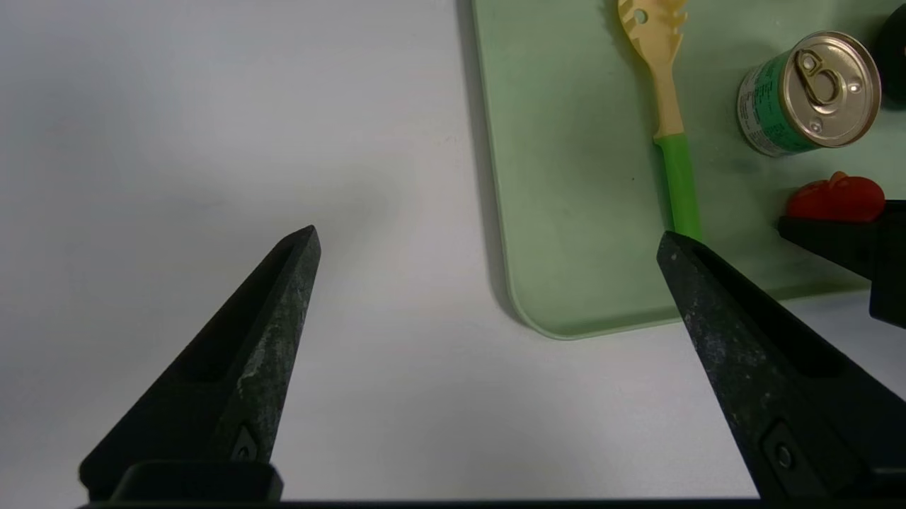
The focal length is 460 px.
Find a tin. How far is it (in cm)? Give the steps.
Position in the image: (810, 94)
Opposite edges: (800, 42), (816, 147)
Apparent span = sqrt((816 - 800)^2 + (147 - 42)^2) = 106 px
True span: about 5.9 cm
Distance = focal length * true span / apparent span = 460 * 5.9 / 106 = 25.6 cm
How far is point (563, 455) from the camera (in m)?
0.260
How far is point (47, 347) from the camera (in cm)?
21.5
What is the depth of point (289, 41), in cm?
23.8
